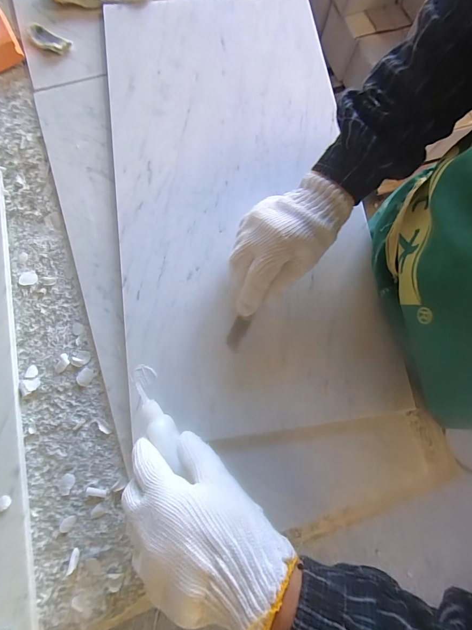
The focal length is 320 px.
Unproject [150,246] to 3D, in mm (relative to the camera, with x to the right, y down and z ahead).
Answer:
(-102, -82, 375)

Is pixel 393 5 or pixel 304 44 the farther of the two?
pixel 393 5

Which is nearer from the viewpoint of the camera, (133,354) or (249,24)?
(133,354)

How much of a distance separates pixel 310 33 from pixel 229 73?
131 millimetres

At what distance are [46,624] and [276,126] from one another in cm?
60.4

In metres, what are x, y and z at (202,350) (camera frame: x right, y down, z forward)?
(-0.039, 0.039, 0.363)

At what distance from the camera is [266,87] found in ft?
1.410

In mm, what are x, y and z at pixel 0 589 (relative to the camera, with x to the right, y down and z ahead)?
(-222, 258, 305)

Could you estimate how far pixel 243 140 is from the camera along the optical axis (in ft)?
1.364

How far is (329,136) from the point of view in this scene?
0.420 meters

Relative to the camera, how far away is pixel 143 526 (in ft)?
0.758

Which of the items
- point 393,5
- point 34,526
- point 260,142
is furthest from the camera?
point 393,5

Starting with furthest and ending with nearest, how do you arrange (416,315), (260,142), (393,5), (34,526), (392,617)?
(393,5) > (260,142) > (34,526) > (416,315) > (392,617)

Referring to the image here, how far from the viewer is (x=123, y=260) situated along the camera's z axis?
0.369m

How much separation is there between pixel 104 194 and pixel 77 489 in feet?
1.115

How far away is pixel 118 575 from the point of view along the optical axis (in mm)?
320

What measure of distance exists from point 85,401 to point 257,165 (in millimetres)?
353

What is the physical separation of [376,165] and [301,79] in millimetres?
235

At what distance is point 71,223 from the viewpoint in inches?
14.98

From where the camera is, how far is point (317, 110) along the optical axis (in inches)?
16.83

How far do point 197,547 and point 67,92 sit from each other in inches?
21.19

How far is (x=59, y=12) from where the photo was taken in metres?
0.436

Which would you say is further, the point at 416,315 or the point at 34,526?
the point at 34,526
